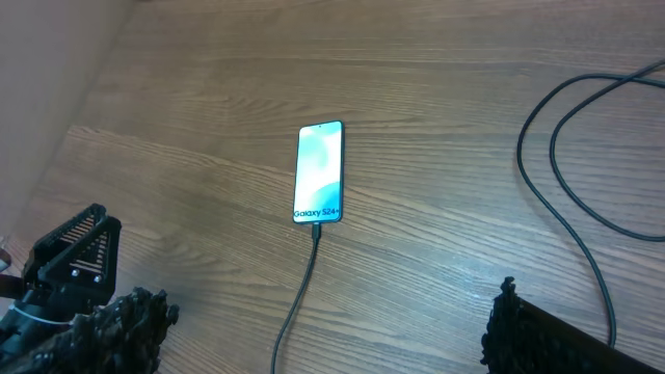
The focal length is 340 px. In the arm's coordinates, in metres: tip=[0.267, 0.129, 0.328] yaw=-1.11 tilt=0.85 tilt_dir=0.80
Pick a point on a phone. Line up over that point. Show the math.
Phone: at (319, 164)
Spot straight below the gripper: (432, 310)
Gap right in the picture: about -0.144 m
Gap up in the picture: about 0.207 m
Picture right, in the arm's axes = (cos(yaw), sin(yaw)) = (cos(-1.11), sin(-1.11)) = (0.445, -0.896)
Picture up, in the arm's axes = (-sin(yaw), cos(yaw)) = (0.896, 0.445)
Move = gap right * picture right + gap up * picture up = -0.144 * (0.445, -0.896) + 0.207 * (0.896, 0.445) = (0.121, 0.221) m
Target = tip + move = (0.267, 0.129) + (0.121, 0.221) = (0.388, 0.350) m
Length of the move = sqrt(0.121^2 + 0.221^2) = 0.252 m
Lined up to begin with (within 0.02 m)? 0.252 >= 0.02, so no
